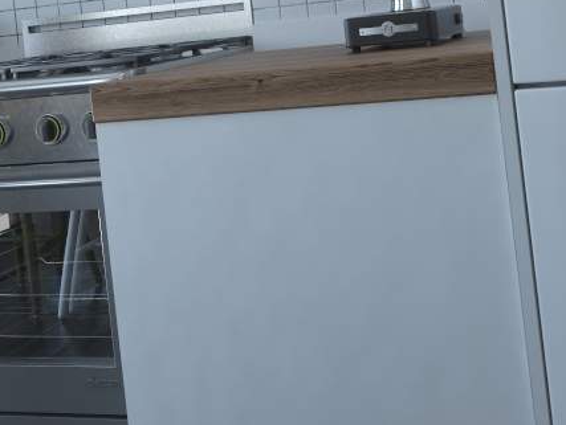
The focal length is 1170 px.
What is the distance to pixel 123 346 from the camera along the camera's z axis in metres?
2.32

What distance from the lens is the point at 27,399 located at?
266cm

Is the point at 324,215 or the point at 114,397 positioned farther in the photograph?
the point at 114,397

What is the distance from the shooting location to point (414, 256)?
6.78 ft

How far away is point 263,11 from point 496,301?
1.09 m

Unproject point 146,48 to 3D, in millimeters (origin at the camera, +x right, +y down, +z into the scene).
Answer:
(-345, -410, 2931)

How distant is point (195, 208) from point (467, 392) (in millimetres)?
580

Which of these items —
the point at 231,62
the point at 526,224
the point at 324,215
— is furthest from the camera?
the point at 231,62

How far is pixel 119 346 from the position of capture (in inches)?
91.7

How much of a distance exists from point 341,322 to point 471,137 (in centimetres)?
41

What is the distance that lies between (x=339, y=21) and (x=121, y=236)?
81 cm

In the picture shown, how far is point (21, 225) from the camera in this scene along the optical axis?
8.48 ft

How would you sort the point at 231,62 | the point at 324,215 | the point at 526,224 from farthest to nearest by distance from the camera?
the point at 231,62 → the point at 324,215 → the point at 526,224

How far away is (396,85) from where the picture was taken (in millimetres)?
2006

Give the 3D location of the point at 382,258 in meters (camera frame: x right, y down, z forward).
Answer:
(0.17, 0.08, 2.09)

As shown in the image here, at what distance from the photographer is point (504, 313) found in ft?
6.65

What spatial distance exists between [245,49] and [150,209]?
0.80 metres

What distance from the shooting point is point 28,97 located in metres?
2.50

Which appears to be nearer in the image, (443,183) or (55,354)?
(443,183)

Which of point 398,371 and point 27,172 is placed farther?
point 27,172

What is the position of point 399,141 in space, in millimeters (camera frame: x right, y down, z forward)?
(202, -123, 2031)

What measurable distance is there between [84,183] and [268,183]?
1.57 ft

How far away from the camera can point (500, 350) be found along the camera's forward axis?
2.05 meters
